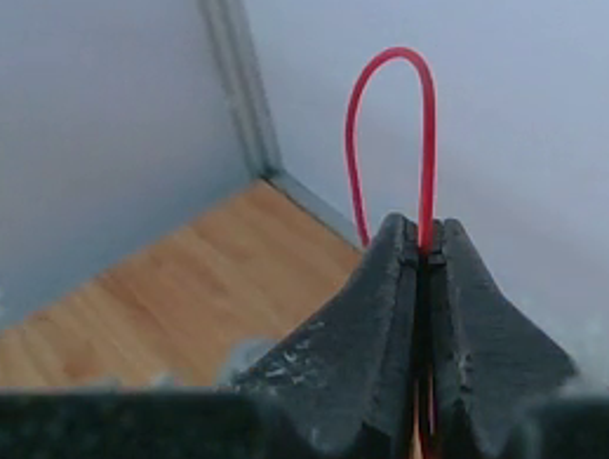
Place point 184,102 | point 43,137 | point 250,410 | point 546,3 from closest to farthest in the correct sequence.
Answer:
point 250,410
point 546,3
point 43,137
point 184,102

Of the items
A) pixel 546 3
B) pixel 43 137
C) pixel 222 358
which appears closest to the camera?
pixel 546 3

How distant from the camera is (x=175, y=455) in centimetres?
3.5

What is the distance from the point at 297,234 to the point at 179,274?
12.7 centimetres

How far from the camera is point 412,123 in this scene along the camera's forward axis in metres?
0.771

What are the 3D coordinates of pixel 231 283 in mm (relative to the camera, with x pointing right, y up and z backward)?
(-70, -52, -950)

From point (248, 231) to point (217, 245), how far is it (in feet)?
0.115

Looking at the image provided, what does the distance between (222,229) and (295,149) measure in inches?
4.64

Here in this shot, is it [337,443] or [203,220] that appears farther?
[203,220]

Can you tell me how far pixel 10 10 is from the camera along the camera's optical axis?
867mm

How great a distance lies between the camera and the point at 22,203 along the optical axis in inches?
38.03

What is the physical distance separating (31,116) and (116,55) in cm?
10.1

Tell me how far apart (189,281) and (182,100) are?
19.9cm

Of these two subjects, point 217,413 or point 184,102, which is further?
point 184,102

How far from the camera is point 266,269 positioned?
957 mm

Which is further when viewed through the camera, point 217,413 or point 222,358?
point 222,358

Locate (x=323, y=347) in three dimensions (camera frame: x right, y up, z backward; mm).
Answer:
(2, -12, -94)

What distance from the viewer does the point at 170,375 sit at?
2.880ft

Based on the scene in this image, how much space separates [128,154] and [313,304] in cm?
27.0

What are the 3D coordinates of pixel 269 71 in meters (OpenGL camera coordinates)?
(-0.037, 0.168, -0.977)

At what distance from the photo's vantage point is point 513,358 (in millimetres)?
89

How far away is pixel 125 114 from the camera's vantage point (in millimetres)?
984

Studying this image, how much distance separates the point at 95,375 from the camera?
2.951ft
